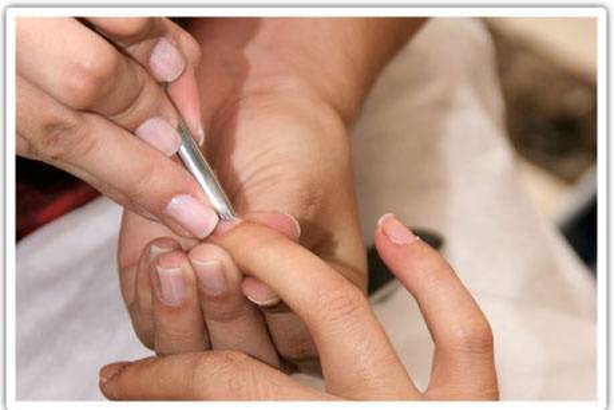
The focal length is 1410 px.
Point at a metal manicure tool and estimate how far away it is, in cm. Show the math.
Position in the image: (202, 169)
Endpoints: (163, 85), (229, 220)
Size in pixels = √((229 − 163)² + (220 − 85)²) = 150 px
Physical size ≈ 4.6 cm
Depth = focal length × physical size ÷ size in pixels = 1410 × 4.6 ÷ 150 = 43.2 cm
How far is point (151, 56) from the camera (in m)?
0.402
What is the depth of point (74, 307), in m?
0.497
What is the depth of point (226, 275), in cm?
42.9
